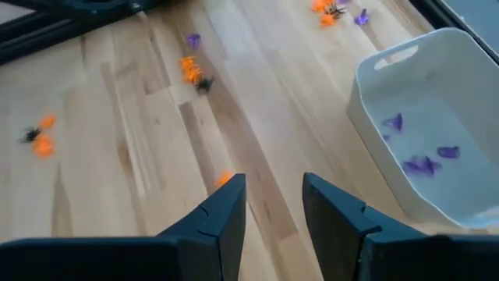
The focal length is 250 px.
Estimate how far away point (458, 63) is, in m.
0.299
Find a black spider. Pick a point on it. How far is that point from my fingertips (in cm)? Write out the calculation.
Where the fingertips would meet: pixel (278, 183), depth ≈ 10.9 cm
Black spider: pixel (32, 133), depth ≈ 38.9 cm
Ahead = object depth − fingertip depth = 38.9 − 10.9 = 28.0 cm
Right of the fingertips ≈ -35.5 cm
Down from the fingertips ≈ -3.0 cm
Straight-line distance = √(ahead² + right² + down²) = √(28.0² + (-35.5)² + (-3.0)²) = 45.3 cm
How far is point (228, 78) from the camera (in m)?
0.390
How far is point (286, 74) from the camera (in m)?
0.382
